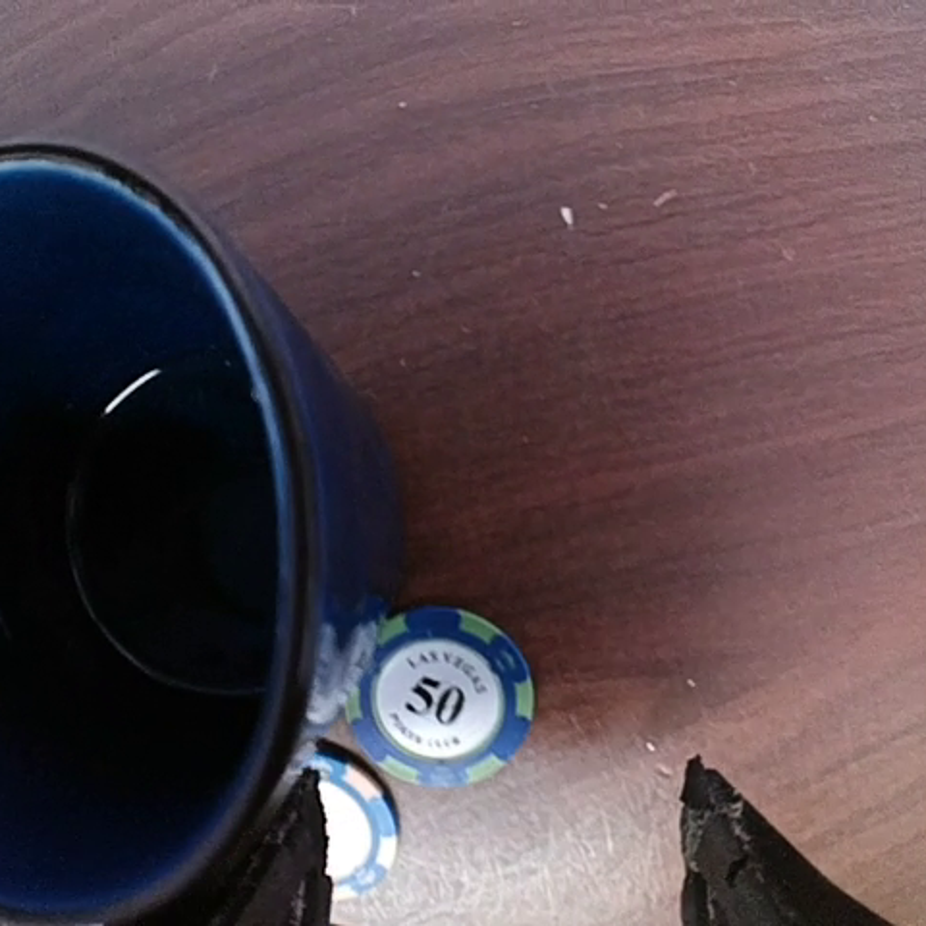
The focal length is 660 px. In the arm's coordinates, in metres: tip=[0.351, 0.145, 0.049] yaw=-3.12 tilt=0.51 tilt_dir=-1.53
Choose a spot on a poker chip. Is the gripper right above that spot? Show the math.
Poker chip: pixel (442, 705)
Where the gripper would land: (506, 733)
Error right in the image ≈ -0.013 m
Error up in the image ≈ 0.007 m
Image right, in the arm's axes = (cos(yaw), sin(yaw)) = (cos(-3.12), sin(-3.12)) = (-1.000, -0.022)
Image up, in the arm's axes = (-sin(yaw), cos(yaw)) = (0.022, -1.000)
Move = error right * image right + error up * image up = -0.013 * (-1.000, -0.022) + 0.007 * (0.022, -1.000) = (0.013, -0.007) m
New position = tip + move = (0.351, 0.145) + (0.013, -0.007) = (0.364, 0.138) m
Distance to move = sqrt(0.013^2 + (-0.007)^2) = 0.015 m
Lined up (within 0.02 m)? 0.015 < 0.02, so yes
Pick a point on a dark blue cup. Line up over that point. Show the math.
Dark blue cup: pixel (134, 554)
Where the gripper would land: (506, 733)
Error right in the image ≈ -0.078 m
Error up in the image ≈ 0.039 m
Image right, in the arm's axes = (cos(yaw), sin(yaw)) = (cos(-3.12), sin(-3.12)) = (-1.000, -0.022)
Image up, in the arm's axes = (-sin(yaw), cos(yaw)) = (0.022, -1.000)
Move = error right * image right + error up * image up = -0.078 * (-1.000, -0.022) + 0.039 * (0.022, -1.000) = (0.079, -0.037) m
New position = tip + move = (0.351, 0.145) + (0.079, -0.037) = (0.430, 0.108) m
Distance to move = sqrt(0.079^2 + (-0.037)^2) = 0.087 m
Already lined up (within 0.02 m)? 0.087 >= 0.02, so no
